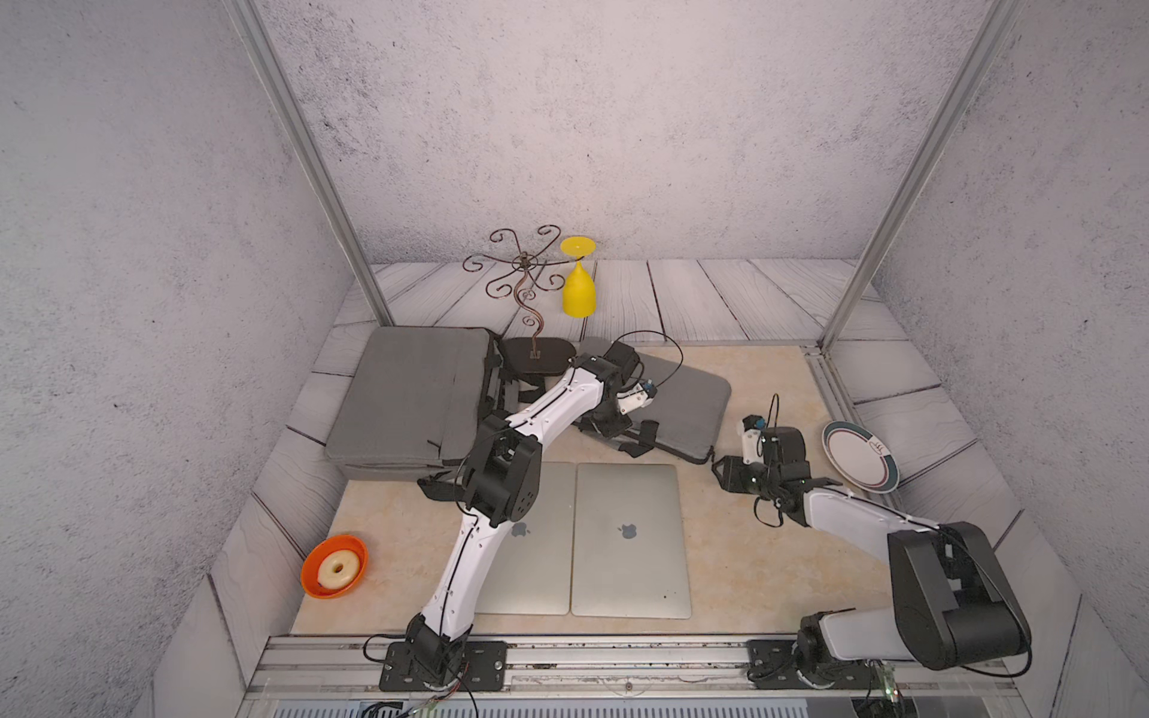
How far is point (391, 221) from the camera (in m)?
0.999
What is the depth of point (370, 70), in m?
0.785
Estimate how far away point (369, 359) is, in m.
1.093
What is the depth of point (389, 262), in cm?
108.1
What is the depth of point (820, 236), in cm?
103.3
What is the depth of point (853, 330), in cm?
116.8
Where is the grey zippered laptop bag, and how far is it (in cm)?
(416, 401), 101.4 cm
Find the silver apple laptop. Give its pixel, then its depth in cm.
(520, 572), 108.8 cm
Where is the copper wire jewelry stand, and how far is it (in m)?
(534, 355), 1.188 m
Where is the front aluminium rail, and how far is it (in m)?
(693, 665), 0.758 m
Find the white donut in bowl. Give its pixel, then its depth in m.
(337, 571), 0.817 m
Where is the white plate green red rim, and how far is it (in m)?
(860, 457), 1.022 m
